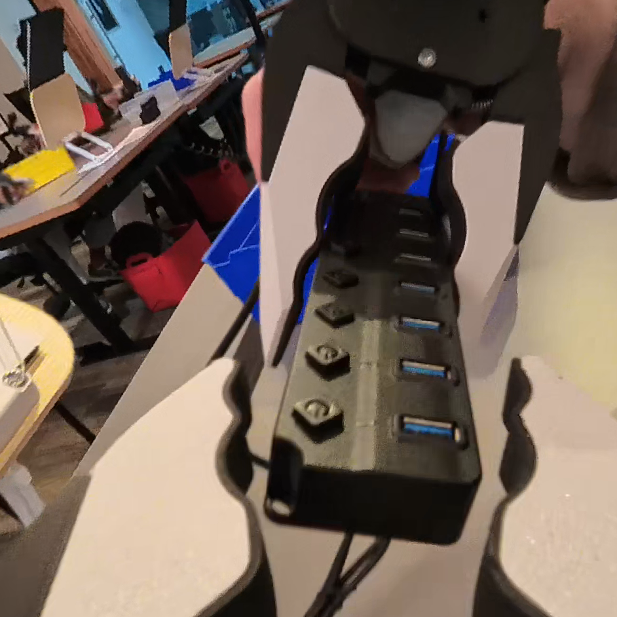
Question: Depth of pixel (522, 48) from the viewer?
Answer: 189 mm

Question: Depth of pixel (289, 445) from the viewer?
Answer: 108 mm

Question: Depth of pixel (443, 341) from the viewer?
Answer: 143 mm

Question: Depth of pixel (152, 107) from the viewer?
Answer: 3086 mm

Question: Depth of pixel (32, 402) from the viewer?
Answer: 314 mm

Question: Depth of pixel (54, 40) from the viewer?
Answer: 2566 mm

